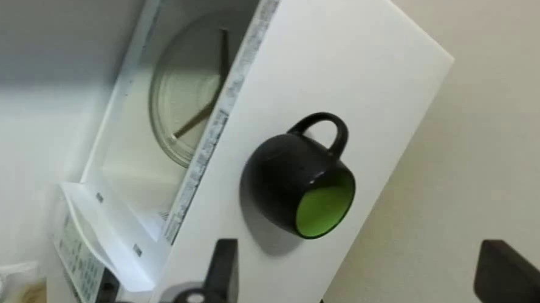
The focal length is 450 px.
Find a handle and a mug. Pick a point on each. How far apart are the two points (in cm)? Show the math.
Handle: at (317, 117), depth ≈ 52.8 cm
Mug: at (296, 178), depth ≈ 46.7 cm
Gap in the image plane ≈ 8.1 cm
Depth gap = 52.8 - 46.7 = 6.1 cm
Distance = √(gap in the image plane² + depth gap²) = √(8.1² + 6.1²) = 10.1 cm
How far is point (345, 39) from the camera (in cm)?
52.8
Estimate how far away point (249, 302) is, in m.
0.669
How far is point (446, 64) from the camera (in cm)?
66.3
